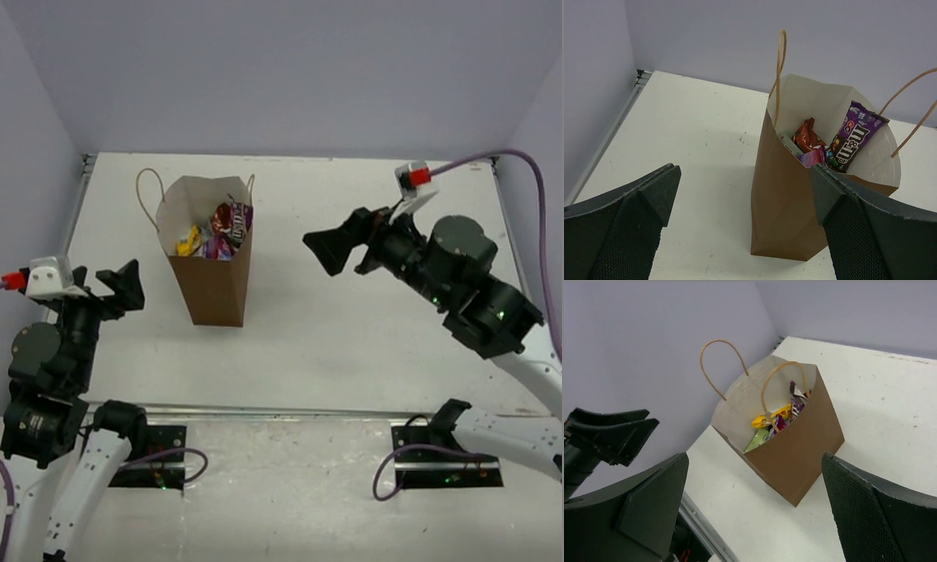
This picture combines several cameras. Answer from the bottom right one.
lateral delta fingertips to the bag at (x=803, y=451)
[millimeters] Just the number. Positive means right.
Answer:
92
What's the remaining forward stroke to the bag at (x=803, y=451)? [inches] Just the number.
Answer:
6.2
